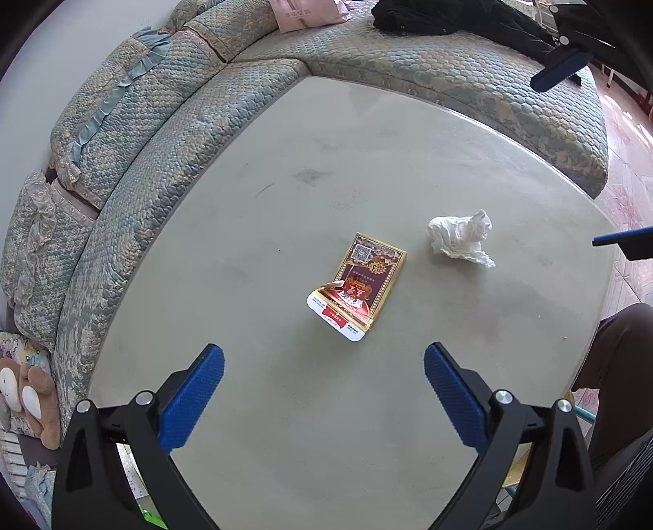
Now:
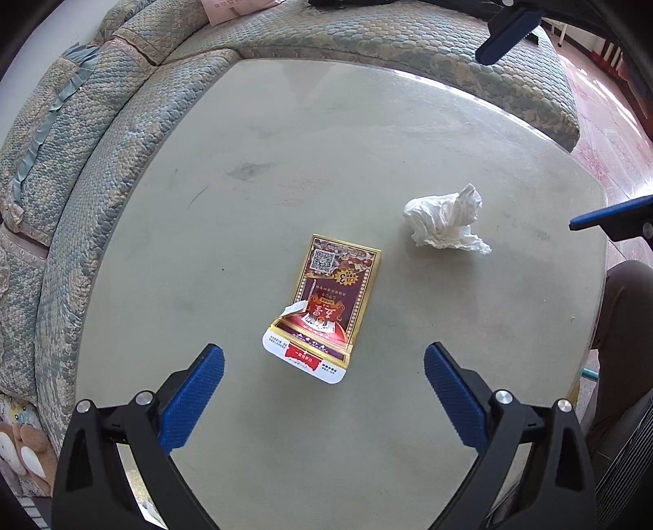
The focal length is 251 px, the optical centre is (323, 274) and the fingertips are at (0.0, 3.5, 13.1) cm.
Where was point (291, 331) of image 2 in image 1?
[329, 298]
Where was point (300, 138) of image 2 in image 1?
[356, 155]
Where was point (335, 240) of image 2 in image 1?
[373, 239]
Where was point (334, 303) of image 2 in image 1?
[365, 286]
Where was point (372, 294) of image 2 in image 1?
[394, 285]
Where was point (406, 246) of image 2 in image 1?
[427, 253]
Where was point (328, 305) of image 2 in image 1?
[359, 287]
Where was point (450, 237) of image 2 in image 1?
[462, 250]
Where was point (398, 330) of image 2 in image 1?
[411, 316]
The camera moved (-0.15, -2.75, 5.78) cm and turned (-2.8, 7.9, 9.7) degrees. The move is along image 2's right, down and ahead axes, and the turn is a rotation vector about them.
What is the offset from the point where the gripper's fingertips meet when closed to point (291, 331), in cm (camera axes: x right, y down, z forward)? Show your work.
Same point in image 1: (329, 298)
Lens distortion: small
Without the rotation = (329, 298) rotated by (2.8, -7.9, -9.7) degrees = (297, 287)
Parallax in y = 287 − 331 = -44 px
Pixels from centre = 287 − 274 = 13 px
Depth = (focal length × move down − pixels from centre × move ahead) ÷ parallax = (251 × (-2.75) − 13 × 5.78) ÷ (-44) = (-690.25 − 75.14) ÷ (-44) = -765.39 ÷ (-44) = 17.4 cm
Right of the camera ≈ -2.3 cm
Down from the camera ≈ 4.1 cm
From the fingertips = (right, down, depth) − fingertips = (-2.3, 4.1, 17.4) − (0.0, 3.5, 13.1) = (-2.3, 0.6, 4.3) cm
Between the fingers? no
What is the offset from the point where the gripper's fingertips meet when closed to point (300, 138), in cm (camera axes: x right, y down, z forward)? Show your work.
Same point in image 1: (356, 155)
Lens distortion: too large to triangulate
Depth ≈ 25.9 cm
Right of the camera ≈ -2.6 cm
Down from the camera ≈ -15.9 cm
From the fingertips = (right, down, depth) − fingertips = (-2.6, -15.9, 25.9) − (0.0, 3.5, 13.1) = (-2.6, -19.4, 12.8) cm
Between the fingers? no
